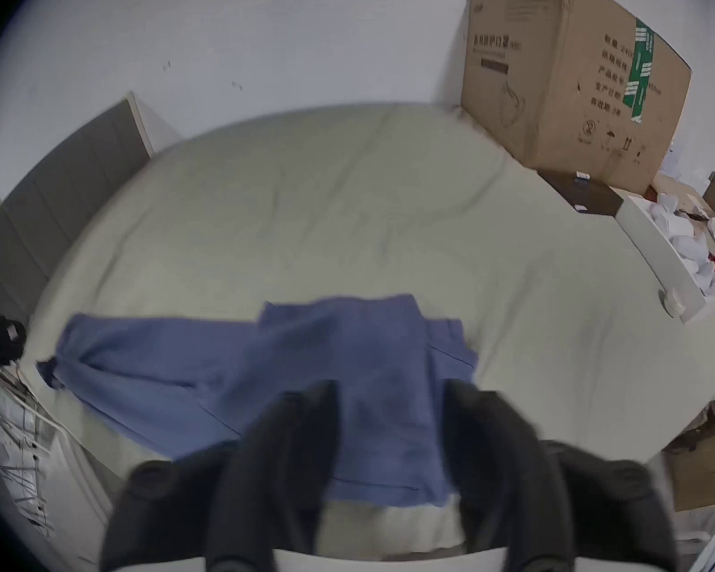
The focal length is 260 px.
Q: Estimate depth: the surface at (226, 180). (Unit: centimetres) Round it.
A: approx. 51 centimeters
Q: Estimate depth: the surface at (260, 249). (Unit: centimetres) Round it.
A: approx. 34 centimeters
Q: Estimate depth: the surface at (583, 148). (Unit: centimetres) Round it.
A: approx. 38 centimeters
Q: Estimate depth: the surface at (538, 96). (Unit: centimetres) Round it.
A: approx. 35 centimeters
